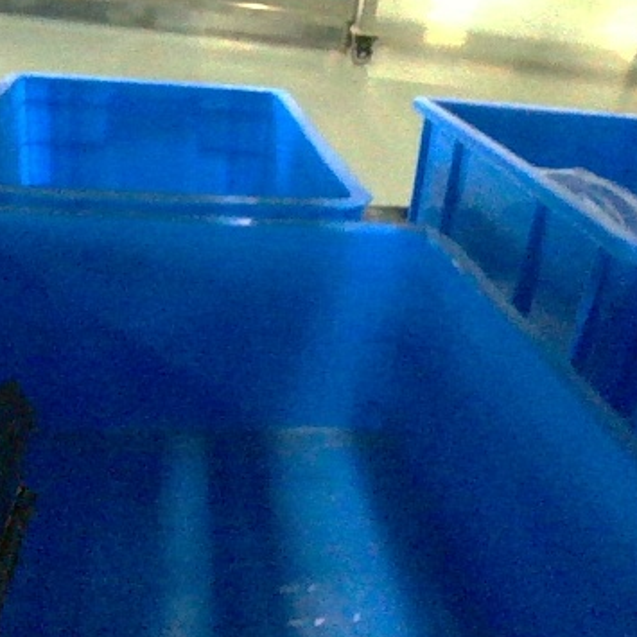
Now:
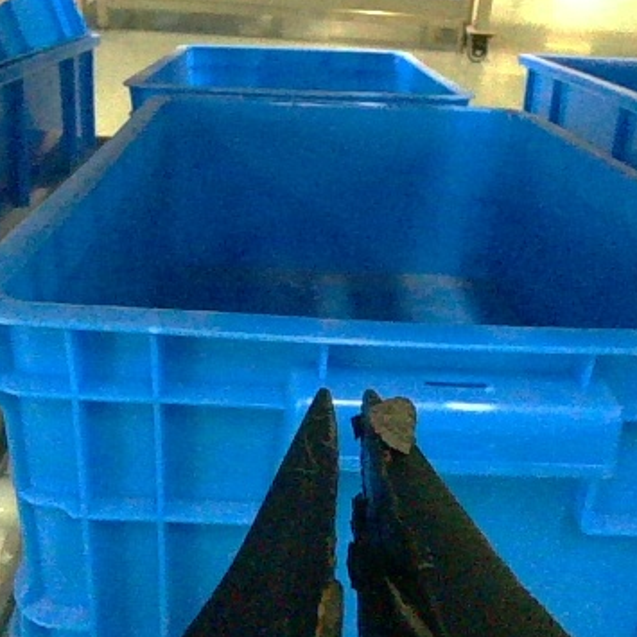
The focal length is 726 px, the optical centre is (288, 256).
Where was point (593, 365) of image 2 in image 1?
out of view
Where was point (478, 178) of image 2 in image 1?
[373, 314]
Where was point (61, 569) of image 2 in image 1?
out of view
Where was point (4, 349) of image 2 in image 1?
out of view
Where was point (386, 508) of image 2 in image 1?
on the gripper
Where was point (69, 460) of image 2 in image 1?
out of view
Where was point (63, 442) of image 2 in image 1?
out of view
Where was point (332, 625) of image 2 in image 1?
on the gripper
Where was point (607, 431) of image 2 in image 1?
out of view
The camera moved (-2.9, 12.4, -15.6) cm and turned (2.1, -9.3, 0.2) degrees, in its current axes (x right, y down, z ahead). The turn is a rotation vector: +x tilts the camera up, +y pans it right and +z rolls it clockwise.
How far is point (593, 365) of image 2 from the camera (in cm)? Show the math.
Same point in image 1: out of view, so can't triangulate
Depth by eye ≈ 22.3 cm
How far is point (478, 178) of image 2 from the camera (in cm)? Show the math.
Same point in image 1: (373, 314)
Lens distortion: small
Without the rotation = (373, 314) rotated by (-2.1, 9.3, -0.2) degrees = (497, 343)
Shift in y = 343 − 178 = 165 px
Pixels from centre = 343 − 256 = 87 px
Depth = (focal length × move down − pixels from centre × move ahead) / shift = (726 × 12.4 − 87 × (-15.6)) / 165 = (9002.4 − (-1357.2)) / 165 = 10359.6 / 165 = 62.8 cm
